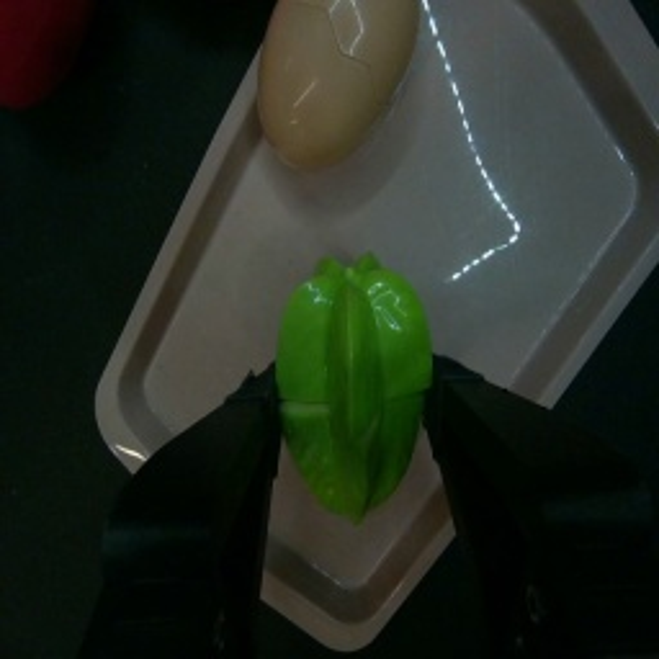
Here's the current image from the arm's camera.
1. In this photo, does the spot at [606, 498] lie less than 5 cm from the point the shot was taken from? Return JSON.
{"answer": false}
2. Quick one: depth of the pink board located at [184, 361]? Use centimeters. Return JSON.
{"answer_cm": 18.1}
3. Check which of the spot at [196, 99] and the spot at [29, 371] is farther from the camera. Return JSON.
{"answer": "spot at [29, 371]"}
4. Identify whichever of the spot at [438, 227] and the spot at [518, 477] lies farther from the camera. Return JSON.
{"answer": "spot at [438, 227]"}
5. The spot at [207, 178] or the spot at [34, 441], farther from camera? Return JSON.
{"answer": "spot at [34, 441]"}
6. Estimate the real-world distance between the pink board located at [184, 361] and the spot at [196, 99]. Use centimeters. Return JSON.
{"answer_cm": 8.3}
